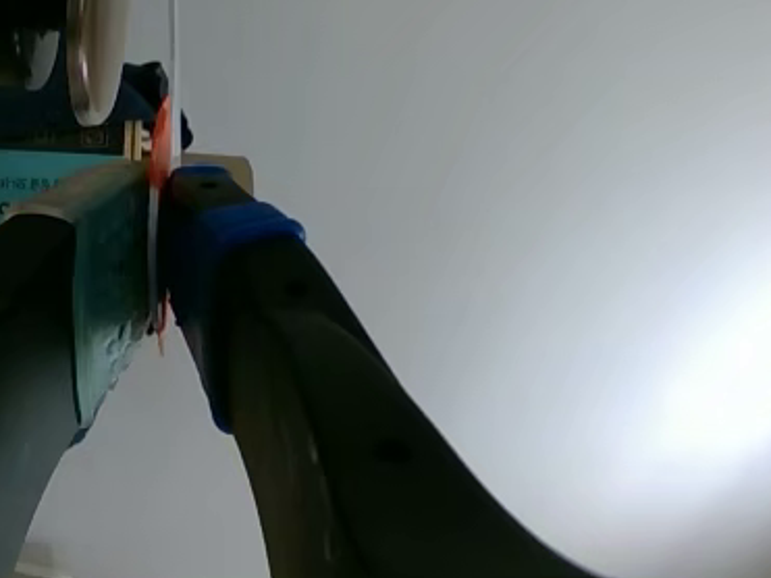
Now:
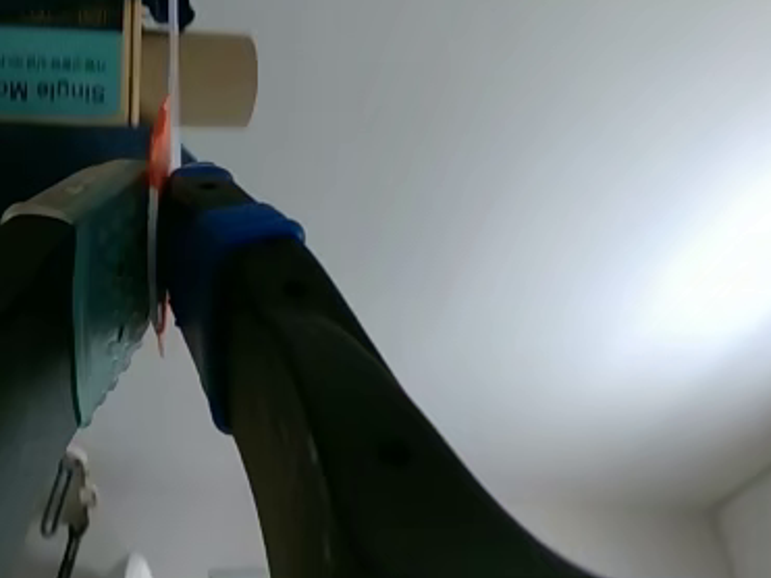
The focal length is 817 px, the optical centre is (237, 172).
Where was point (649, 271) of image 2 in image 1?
[651, 388]
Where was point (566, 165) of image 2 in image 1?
[561, 281]
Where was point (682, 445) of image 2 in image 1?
[699, 575]
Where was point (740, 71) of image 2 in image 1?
[726, 188]
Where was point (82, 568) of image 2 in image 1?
out of view
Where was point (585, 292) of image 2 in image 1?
[587, 410]
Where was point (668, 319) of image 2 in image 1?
[673, 438]
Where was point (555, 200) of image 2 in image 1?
[552, 317]
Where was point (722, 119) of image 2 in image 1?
[711, 235]
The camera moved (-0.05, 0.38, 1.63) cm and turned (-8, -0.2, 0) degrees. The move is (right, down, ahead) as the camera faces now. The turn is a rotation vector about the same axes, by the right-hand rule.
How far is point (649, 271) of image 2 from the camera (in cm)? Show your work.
Same point in image 1: (651, 388)
Lens distortion: small
With the camera's turn undone = (651, 388) rotated by (8, 0.2, 0) degrees = (644, 270)
Shift in x = 644 - 649 = -5 px, too small to triangulate
Depth ~ 150.9 cm
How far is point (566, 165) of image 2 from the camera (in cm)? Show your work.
Same point in image 1: (561, 281)
Lens distortion: small
With the camera's turn undone = (561, 281) rotated by (8, 0.2, 0) degrees = (561, 166)
Shift in x = 561 - 566 = -5 px, too small to triangulate
Depth ~ 131.9 cm
